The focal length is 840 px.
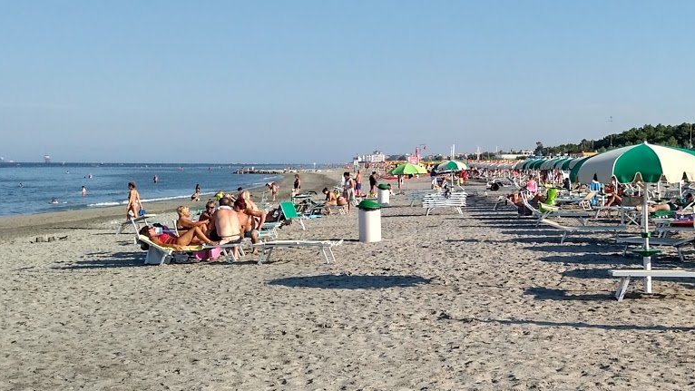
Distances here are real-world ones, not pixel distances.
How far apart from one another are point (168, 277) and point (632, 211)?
11.1 metres

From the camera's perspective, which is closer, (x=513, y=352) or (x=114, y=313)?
(x=513, y=352)

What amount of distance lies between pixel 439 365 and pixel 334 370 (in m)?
0.77

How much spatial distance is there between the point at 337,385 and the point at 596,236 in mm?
10526

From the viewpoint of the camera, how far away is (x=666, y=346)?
6.47 m

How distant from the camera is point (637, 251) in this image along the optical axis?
860 centimetres

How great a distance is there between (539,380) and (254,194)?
43.2 m

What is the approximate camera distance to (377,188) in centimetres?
2863

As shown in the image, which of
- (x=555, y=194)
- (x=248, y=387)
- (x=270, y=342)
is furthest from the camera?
(x=555, y=194)

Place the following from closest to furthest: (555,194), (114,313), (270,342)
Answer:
(270,342), (114,313), (555,194)

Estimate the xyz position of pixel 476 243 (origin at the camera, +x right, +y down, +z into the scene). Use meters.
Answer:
(2.32, 0.86, 14.74)

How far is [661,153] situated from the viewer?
877 cm

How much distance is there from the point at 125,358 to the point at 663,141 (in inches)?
2401

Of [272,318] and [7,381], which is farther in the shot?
[272,318]

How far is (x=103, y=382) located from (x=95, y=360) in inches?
30.1

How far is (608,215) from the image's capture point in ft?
65.0

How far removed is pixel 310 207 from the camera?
23.2 metres

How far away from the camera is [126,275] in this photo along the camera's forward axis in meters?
12.2

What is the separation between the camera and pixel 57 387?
6217mm

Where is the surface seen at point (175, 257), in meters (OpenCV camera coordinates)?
(-2.64, 0.95, 13.50)

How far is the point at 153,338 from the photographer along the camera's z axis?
25.5 ft

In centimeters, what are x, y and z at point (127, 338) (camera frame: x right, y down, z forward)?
(-194, 128, 782)
